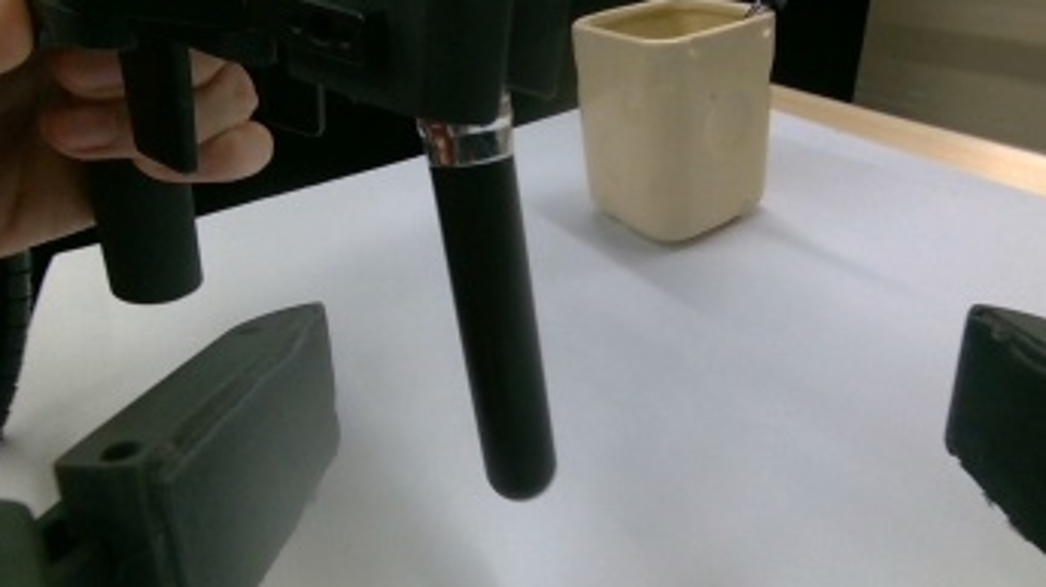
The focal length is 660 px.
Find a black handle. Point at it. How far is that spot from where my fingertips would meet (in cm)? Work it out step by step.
Where the fingertips would meet: at (634, 323), depth: about 11.2 cm
Black handle: at (478, 202), depth: about 12.3 cm
Ahead = object depth - fingertip depth = 12.3 - 11.2 = 1.1 cm
Right of the fingertips: about -2.8 cm
Down from the fingertips: about -2.2 cm
Straight-line distance = sqrt(ahead^2 + right^2 + down^2) = sqrt(1.1^2 + (-2.8)^2 + (-2.2)^2) = 3.7 cm
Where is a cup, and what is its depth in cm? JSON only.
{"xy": [676, 50], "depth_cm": 29.3}
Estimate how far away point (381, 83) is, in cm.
11.0
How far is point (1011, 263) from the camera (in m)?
0.31
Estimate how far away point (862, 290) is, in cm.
30.2
